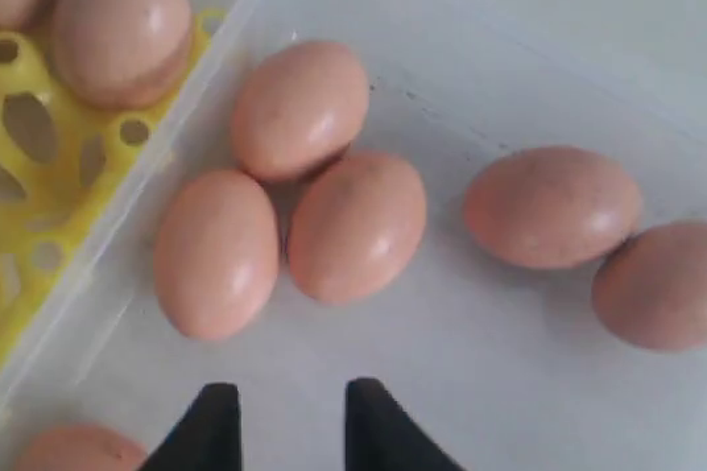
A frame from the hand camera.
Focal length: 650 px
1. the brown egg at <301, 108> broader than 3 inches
No.
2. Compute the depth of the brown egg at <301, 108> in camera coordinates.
Approximately 8.5 inches.
